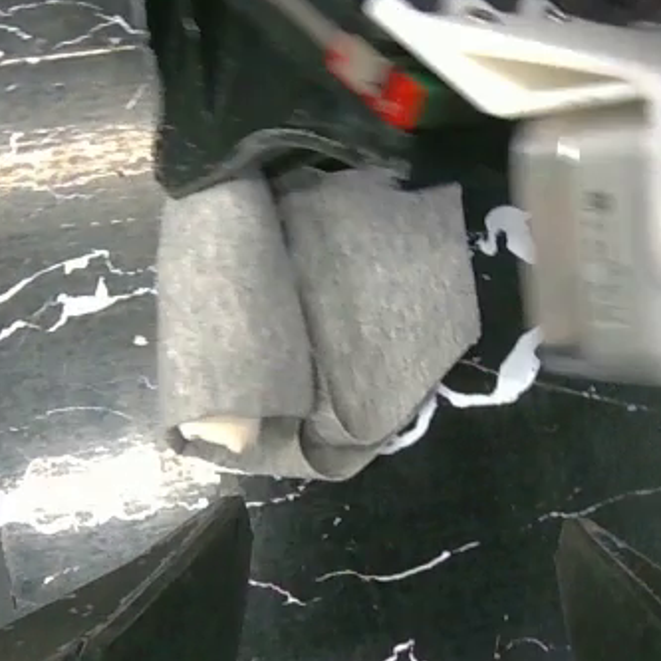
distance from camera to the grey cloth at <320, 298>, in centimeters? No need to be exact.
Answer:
25
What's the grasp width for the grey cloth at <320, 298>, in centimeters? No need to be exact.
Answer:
10
